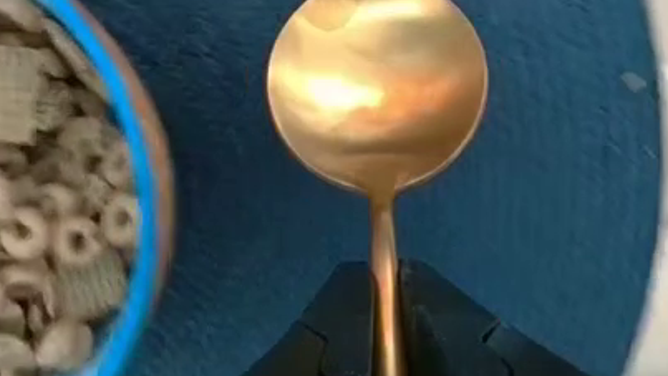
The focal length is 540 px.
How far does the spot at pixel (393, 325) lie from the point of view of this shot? 90 mm
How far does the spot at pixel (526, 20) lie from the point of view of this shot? 151 mm
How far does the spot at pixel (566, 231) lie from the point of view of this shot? 156 mm
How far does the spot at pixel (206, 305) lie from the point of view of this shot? 158 mm
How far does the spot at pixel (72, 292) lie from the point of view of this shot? 123 mm
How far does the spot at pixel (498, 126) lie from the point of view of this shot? 154 mm
